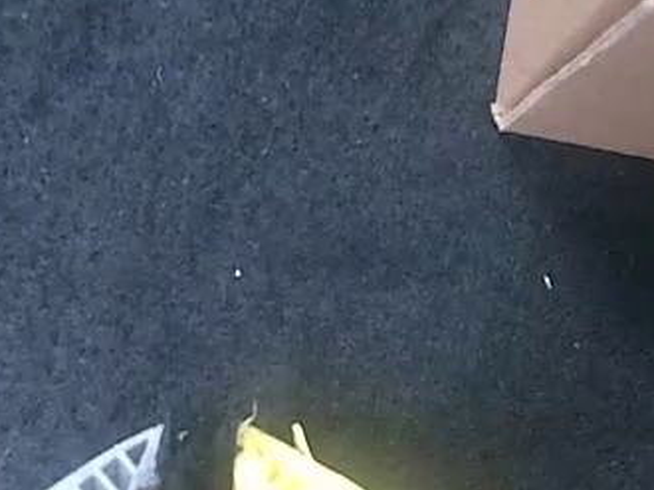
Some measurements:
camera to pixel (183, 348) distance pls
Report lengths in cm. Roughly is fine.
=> About 13cm.
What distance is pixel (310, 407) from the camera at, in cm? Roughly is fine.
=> Approximately 13cm.
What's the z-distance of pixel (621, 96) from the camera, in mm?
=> Depth: 117mm.
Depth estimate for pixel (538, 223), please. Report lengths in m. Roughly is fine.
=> Close to 0.14m.
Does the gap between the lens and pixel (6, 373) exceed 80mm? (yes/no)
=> Yes.
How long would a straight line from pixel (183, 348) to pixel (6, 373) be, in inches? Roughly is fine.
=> Roughly 1in.
